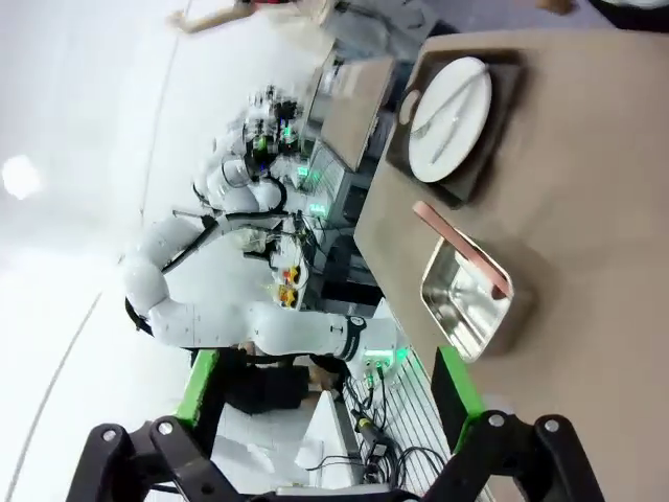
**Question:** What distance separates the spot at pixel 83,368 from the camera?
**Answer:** 2.4 m

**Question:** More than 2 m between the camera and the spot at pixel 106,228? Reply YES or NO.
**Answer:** YES

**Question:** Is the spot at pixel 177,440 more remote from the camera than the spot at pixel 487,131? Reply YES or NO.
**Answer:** NO

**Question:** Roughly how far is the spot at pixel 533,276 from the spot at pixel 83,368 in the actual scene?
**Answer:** 3.1 m

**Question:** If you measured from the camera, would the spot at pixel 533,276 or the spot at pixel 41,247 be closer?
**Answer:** the spot at pixel 533,276

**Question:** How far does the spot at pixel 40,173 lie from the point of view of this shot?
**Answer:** 3.8 m

